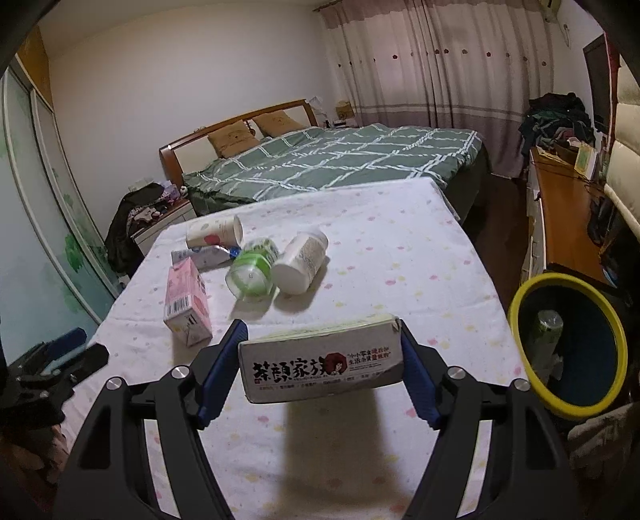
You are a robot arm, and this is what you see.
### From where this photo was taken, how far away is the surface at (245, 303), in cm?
29

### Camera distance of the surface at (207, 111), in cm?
201

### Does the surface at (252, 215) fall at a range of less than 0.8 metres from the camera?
yes

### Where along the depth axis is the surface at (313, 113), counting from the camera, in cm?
282

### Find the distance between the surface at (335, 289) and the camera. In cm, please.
28

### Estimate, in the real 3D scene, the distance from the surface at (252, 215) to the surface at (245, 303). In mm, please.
233

